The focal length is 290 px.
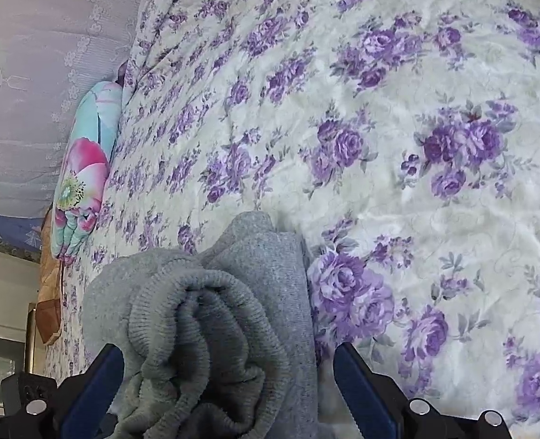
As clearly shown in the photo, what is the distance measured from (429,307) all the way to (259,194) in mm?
136

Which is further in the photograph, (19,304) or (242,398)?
(19,304)

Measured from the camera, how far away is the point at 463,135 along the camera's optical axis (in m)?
0.109

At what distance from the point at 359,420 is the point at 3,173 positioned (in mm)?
1342

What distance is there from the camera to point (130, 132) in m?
0.594

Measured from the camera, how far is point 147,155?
0.439 m

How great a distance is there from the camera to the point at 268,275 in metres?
0.135

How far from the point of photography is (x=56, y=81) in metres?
0.620

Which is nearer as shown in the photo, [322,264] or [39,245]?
[322,264]

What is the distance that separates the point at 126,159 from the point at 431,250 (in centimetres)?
58.5

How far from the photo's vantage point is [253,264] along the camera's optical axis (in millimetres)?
138

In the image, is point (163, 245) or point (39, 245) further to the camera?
point (39, 245)

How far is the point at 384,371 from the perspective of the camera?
0.104 meters

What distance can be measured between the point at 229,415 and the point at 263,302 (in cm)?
5.2

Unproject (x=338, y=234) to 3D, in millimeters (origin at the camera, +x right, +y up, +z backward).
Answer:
(35, -7, -147)

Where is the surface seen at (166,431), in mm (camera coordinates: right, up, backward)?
(-38, -80, -85)

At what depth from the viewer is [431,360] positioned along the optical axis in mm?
91

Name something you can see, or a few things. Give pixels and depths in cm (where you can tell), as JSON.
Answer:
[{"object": "purple-flowered quilt", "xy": [418, 133], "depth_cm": 12.8}, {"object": "lace-covered headboard", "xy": [4, 62]}, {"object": "pants", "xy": [208, 362], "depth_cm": 9.7}, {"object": "folded floral blanket", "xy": [84, 166], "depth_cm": 55.8}]
